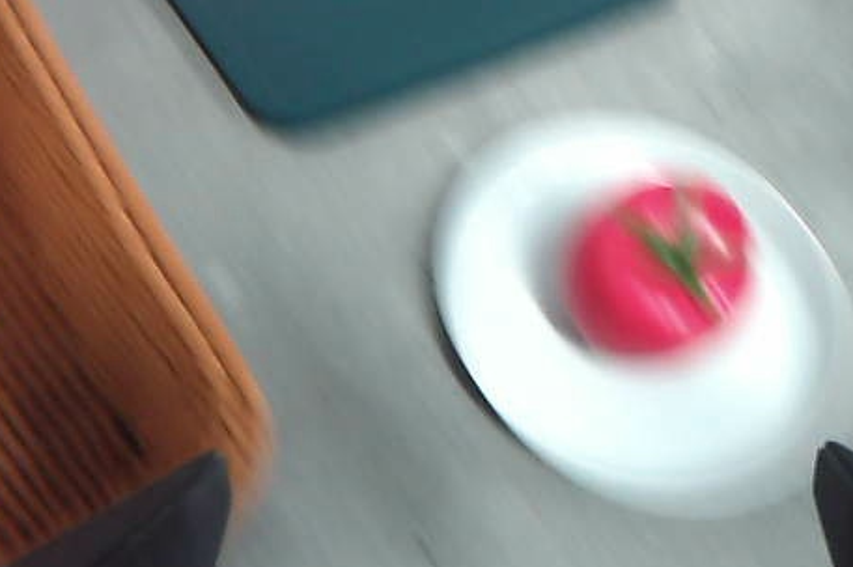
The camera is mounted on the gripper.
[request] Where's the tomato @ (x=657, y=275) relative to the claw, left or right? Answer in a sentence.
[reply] The lateral correction needed for the tomato @ (x=657, y=275) is to the right.
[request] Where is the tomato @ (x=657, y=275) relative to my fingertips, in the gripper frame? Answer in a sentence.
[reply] You'd move 4.9 cm to the right, 4.4 cm down and 19.4 cm forward.
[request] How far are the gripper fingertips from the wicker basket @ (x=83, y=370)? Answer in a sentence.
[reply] Measured at the fingertips, my distance to the wicker basket @ (x=83, y=370) is 23.4 cm.
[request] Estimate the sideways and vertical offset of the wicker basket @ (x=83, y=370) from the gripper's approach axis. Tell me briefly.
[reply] It's 15.5 cm to the left and 6.7 cm down.
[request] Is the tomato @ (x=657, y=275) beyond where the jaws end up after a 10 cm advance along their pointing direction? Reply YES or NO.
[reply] YES.
